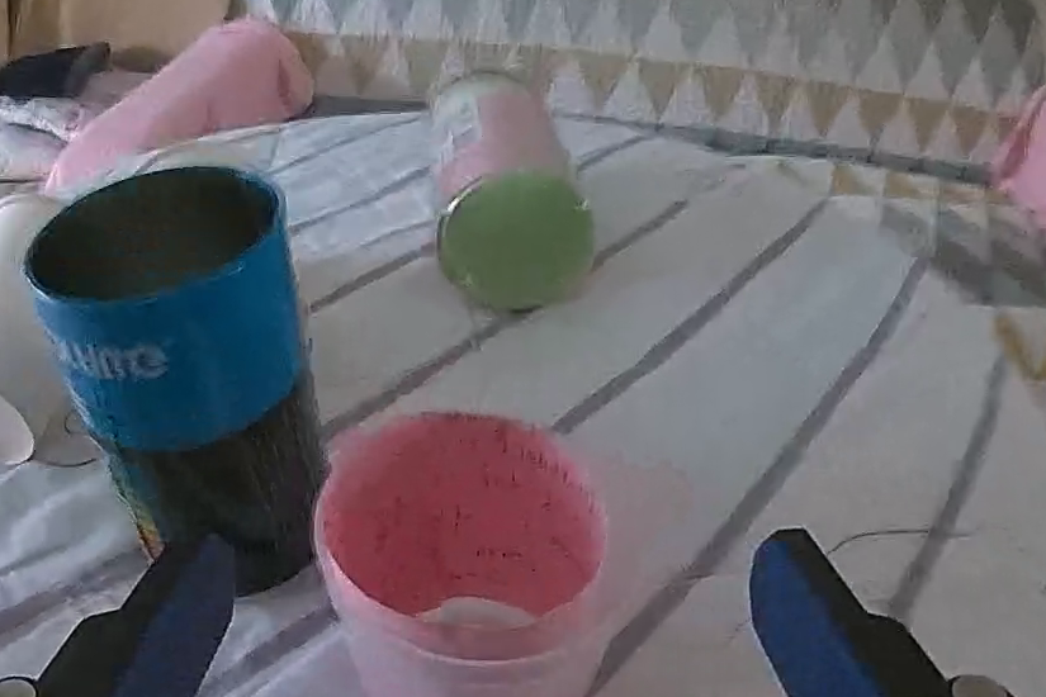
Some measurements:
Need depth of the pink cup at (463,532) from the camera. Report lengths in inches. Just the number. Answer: 7.5
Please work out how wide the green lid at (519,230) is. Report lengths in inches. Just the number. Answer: 2.4
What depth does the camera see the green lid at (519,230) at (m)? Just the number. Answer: 0.307
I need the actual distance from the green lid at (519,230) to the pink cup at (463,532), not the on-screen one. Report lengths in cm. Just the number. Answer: 14.8
